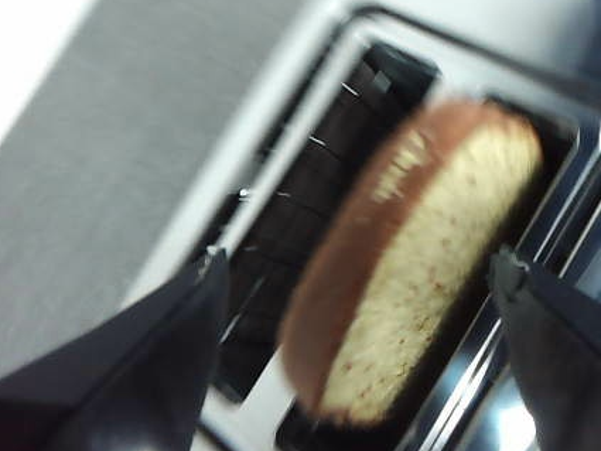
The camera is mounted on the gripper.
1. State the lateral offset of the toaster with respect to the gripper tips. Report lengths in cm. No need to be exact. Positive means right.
3
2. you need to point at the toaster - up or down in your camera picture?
up
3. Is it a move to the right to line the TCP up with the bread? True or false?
true
